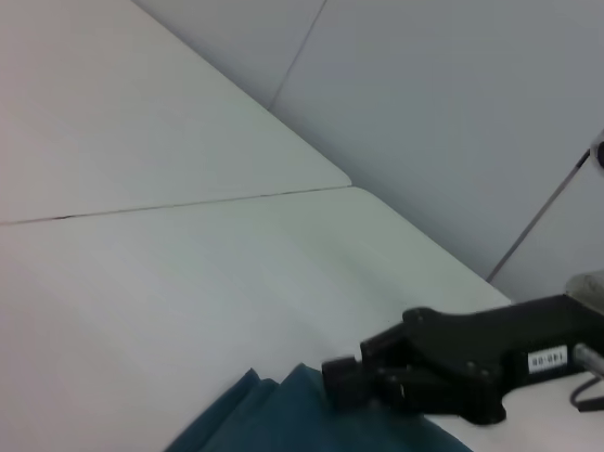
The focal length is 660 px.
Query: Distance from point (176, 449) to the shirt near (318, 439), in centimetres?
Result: about 8.6 cm
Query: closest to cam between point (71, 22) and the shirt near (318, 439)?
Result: the shirt near (318, 439)
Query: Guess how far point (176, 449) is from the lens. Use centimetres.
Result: about 33.3 cm
